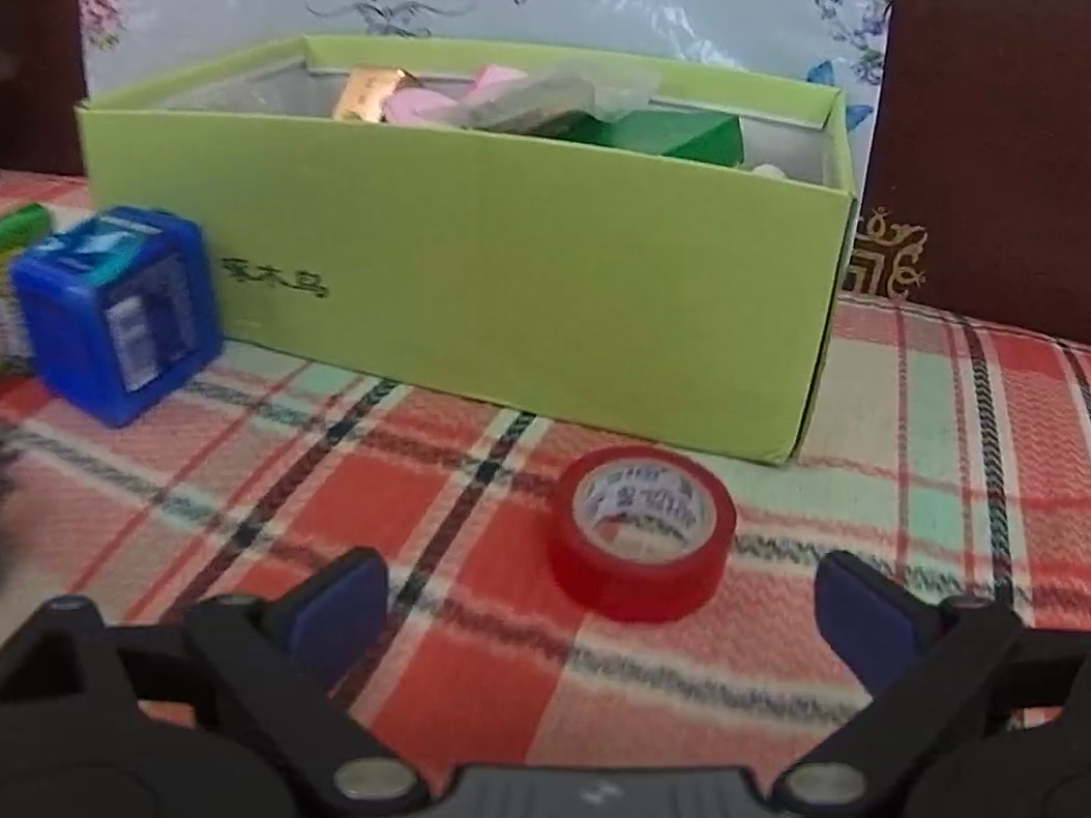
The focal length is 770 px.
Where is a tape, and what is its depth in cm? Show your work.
Location: (642, 533)
Edge pixels: (549, 511), (727, 558)
Apparent size = sqrt((727 - 549)^2 + (558 - 511)^2) = 184 px
Physical size: about 4.5 cm
Depth = focal length * physical size / apparent size = 770 * 4.5 / 184 = 18.8 cm
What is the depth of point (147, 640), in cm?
7.7
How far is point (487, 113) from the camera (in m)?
0.261
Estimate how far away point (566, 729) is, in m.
0.153
